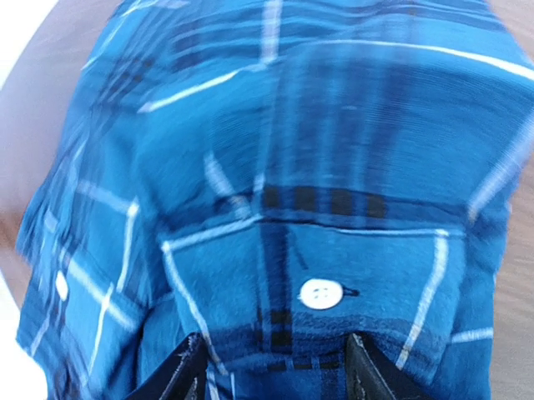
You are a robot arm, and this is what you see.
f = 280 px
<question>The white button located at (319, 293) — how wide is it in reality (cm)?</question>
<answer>Around 1.4 cm</answer>
